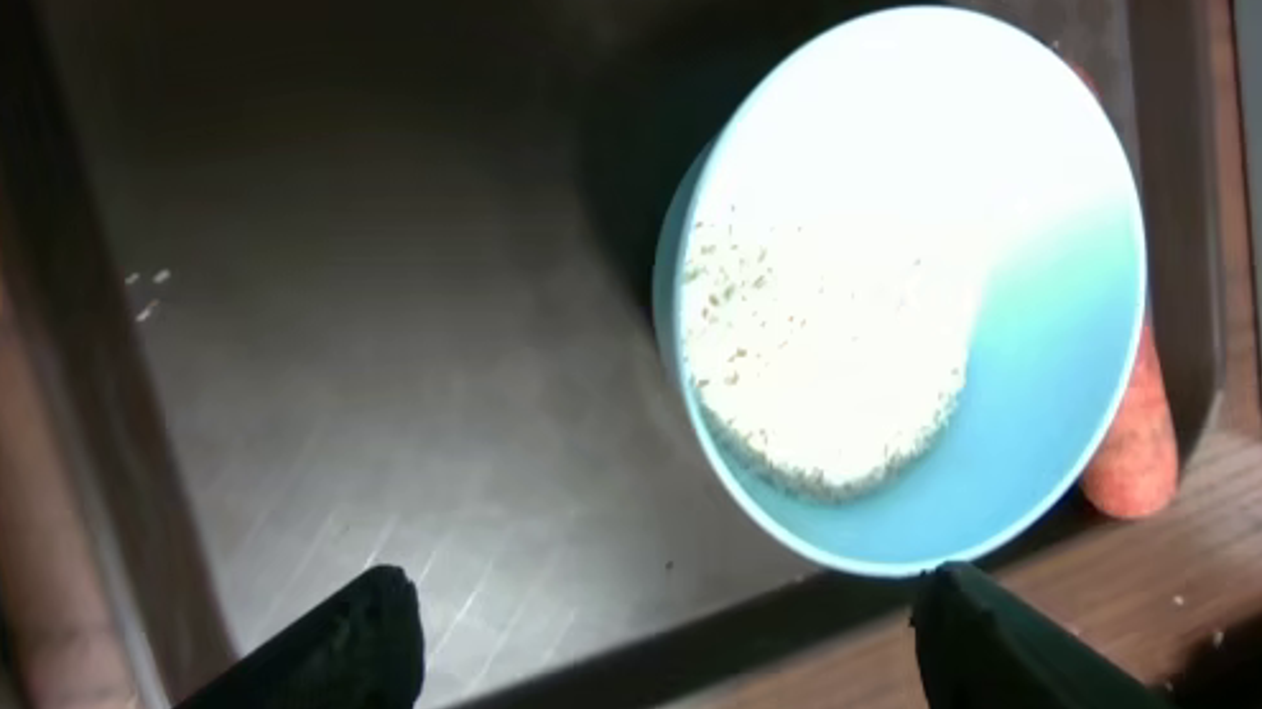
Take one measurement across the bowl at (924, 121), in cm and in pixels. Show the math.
Real size ≈ 11.7 cm
Edge pixels: (720, 479), (1097, 102)
Size in the image = √((1097 − 720)² + (479 − 102)²) = 533 px
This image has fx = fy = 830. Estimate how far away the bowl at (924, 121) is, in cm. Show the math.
Distance = focal length × real size / size in the image = 830 × 11.7 / 533 = 18.2 cm
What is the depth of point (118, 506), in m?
0.17
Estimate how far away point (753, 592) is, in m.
0.22
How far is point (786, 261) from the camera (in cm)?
19.9
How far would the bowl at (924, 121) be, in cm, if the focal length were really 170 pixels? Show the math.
Distance = focal length × real size / size in the image = 170 × 11.7 / 533 = 3.7 cm
